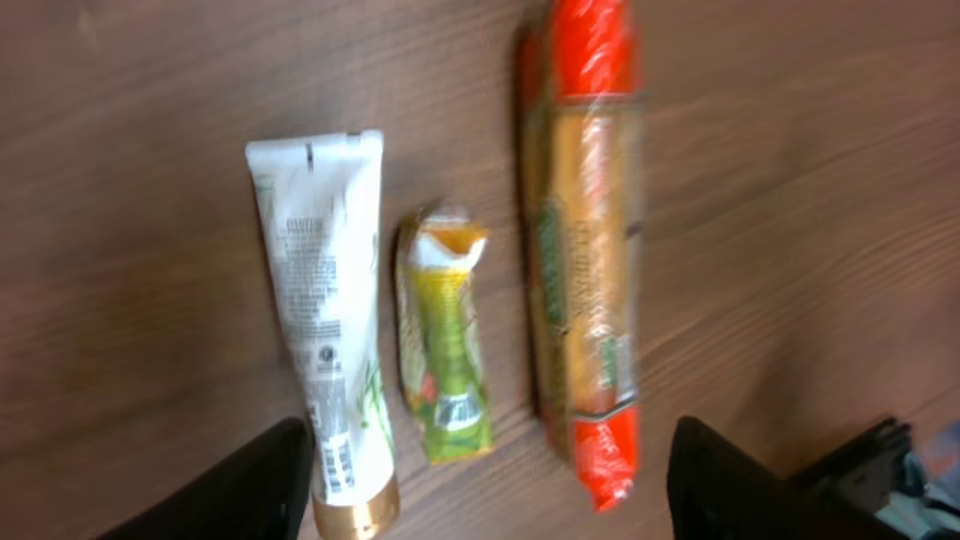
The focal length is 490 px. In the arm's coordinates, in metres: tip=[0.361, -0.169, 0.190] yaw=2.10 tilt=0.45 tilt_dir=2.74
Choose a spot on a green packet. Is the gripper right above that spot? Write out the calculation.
Green packet: at (441, 245)
Going straight down, the gripper lands at: (363, 279)
Error right in the image ≈ 0.038 m
Error up in the image ≈ 0.017 m
Image right, in the arm's axes = (cos(yaw), sin(yaw)) = (cos(2.10), sin(2.10)) = (-0.505, 0.863)
Image up, in the arm's axes = (-sin(yaw), cos(yaw)) = (-0.863, -0.505)
Move = error right × image right + error up × image up = 0.038 × (-0.505, 0.863) + 0.017 × (-0.863, -0.505) = (-0.034, 0.024) m
New position = tip + move = (0.361, -0.169) + (-0.034, 0.024) = (0.327, -0.145) m
Length of the move = √((-0.034)² + 0.024²) = 0.042 m
Lined up (within 0.02 m)? 0.042 ≥ 0.02, so no
